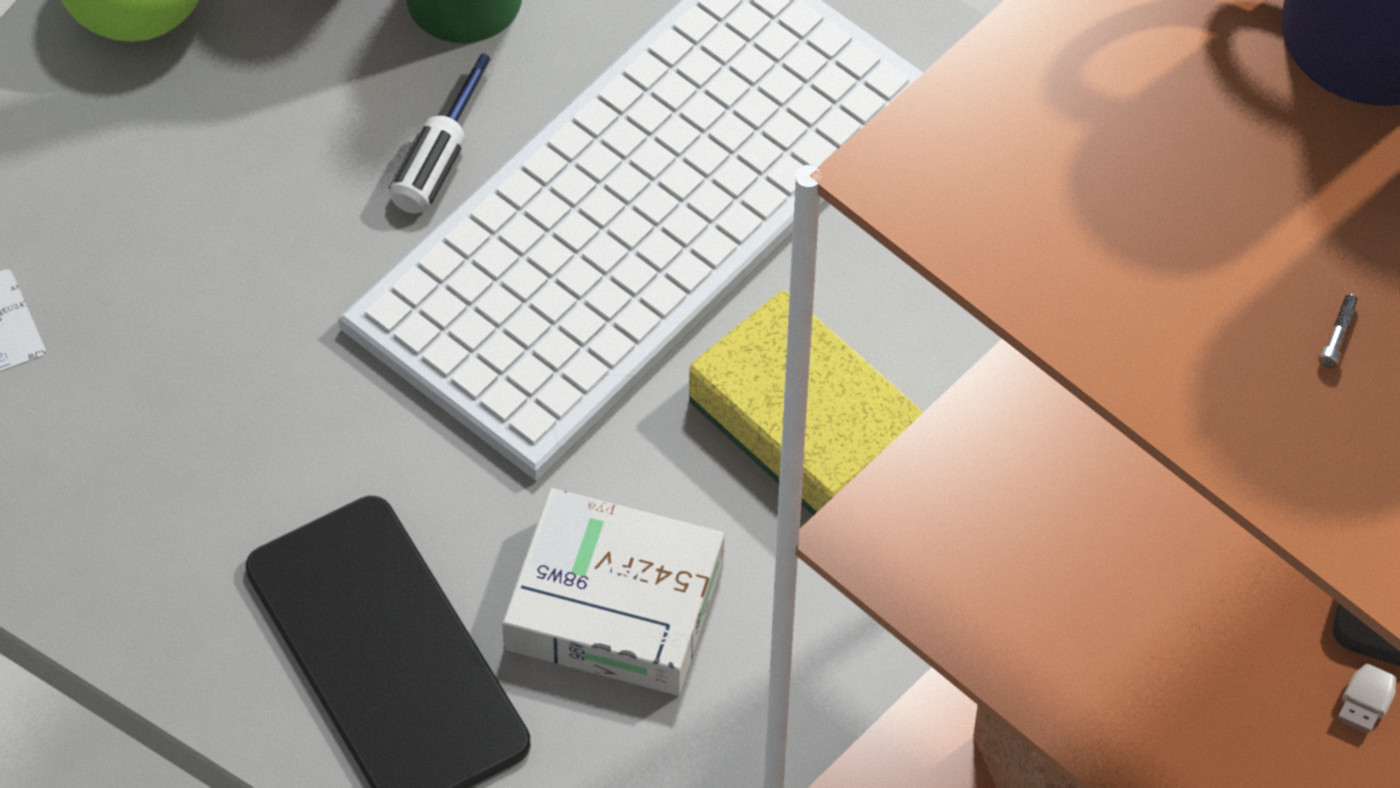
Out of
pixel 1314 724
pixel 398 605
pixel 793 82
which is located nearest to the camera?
pixel 1314 724

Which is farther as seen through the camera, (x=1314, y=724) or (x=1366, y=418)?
(x=1314, y=724)

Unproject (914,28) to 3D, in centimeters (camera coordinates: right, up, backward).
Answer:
(11.0, 18.7, -231.8)

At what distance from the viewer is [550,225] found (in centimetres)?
223.4

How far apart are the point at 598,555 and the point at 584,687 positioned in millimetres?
62

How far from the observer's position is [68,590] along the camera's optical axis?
2147mm

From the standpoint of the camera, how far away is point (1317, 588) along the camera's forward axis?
184.0cm

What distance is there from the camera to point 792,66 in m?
2.284

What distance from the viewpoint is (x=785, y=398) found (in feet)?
5.731

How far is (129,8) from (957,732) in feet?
1.824

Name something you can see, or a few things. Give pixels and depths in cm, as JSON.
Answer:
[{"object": "phone", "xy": [387, 651], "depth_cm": 212.3}, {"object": "box", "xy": [613, 591], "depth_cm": 211.9}]

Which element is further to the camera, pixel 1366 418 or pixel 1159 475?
pixel 1159 475

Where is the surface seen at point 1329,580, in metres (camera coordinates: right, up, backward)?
(0.213, -0.063, -1.535)

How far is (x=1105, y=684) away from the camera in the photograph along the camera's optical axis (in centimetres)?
181.7

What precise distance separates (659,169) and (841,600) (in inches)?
9.81

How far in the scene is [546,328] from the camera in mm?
2204

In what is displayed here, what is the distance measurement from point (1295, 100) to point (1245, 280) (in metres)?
0.080

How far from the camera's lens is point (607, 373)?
2195mm
